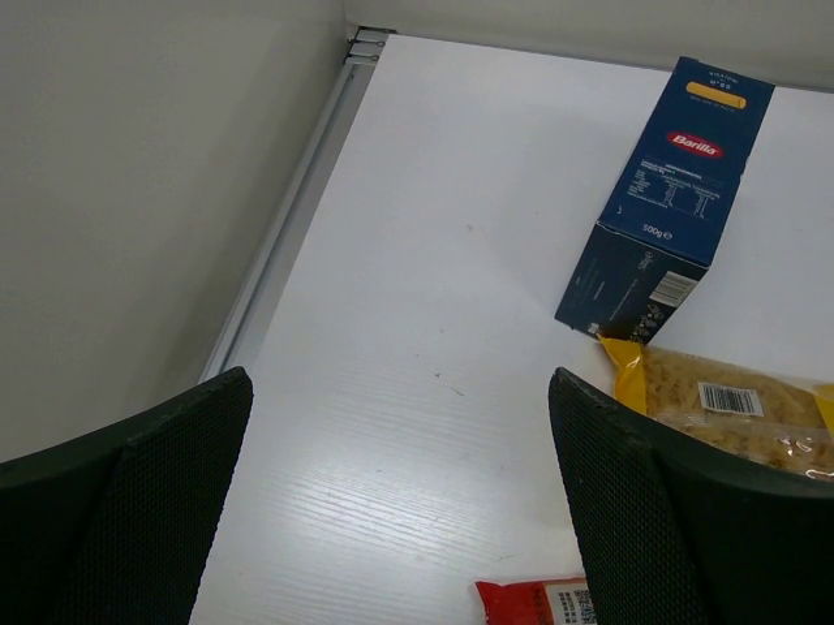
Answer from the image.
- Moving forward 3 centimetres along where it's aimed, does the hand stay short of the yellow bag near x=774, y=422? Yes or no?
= yes
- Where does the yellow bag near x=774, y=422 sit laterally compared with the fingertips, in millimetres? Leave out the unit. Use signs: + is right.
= 241
